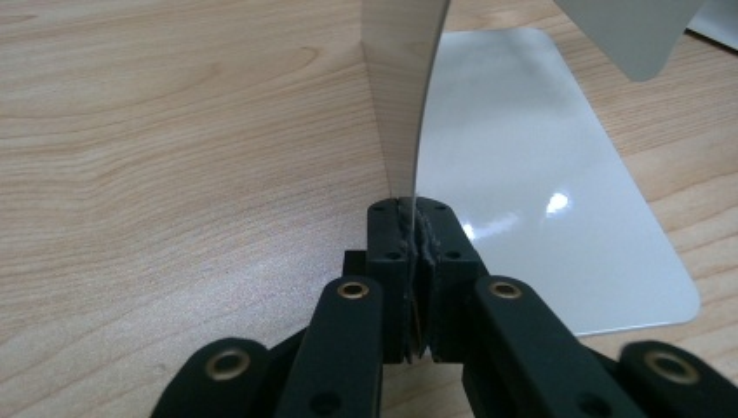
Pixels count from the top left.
Depth comparison of pixel <275, 298> and pixel <712, 56>: the farther is pixel <712, 56>.
By my estimate, pixel <460, 232> is 0.083 m from the camera.
The depth of pixel <114, 242> is 0.113 m.
